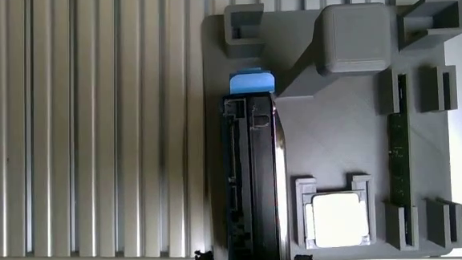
Camera-to-square silver processor chip @ (337, 221) range?
Answer: roughly 253 mm
What does the square silver processor chip @ (337, 221) measure across?
Answer: roughly 49 mm
